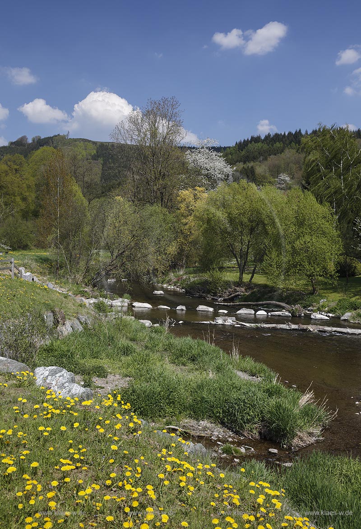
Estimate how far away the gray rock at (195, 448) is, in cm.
546.5
